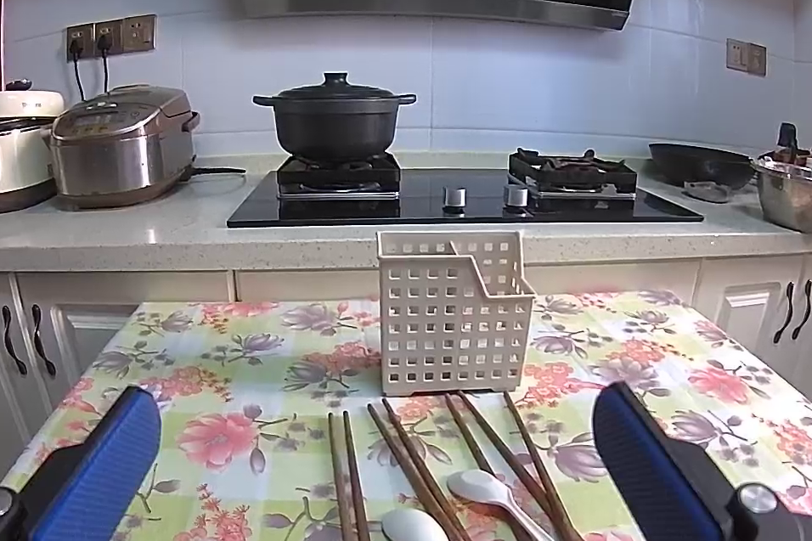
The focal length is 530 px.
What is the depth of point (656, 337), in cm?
59.6
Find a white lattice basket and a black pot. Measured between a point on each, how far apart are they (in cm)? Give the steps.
White lattice basket: at (457, 300), depth ≈ 46.8 cm
Black pot: at (335, 120), depth ≈ 85.7 cm
Difference in the image plane ≈ 29.4 cm
Depth difference = 85.7 − 46.8 = 38.9 cm
Straight-line distance = √(difference in the image plane² + depth difference²) = √(29.4² + 38.9²) = 48.8 cm
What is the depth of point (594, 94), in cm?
123.0
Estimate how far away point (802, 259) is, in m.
0.767
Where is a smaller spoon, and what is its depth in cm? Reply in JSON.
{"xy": [486, 487], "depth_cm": 34.8}
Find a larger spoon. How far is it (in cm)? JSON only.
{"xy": [410, 530], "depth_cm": 31.6}
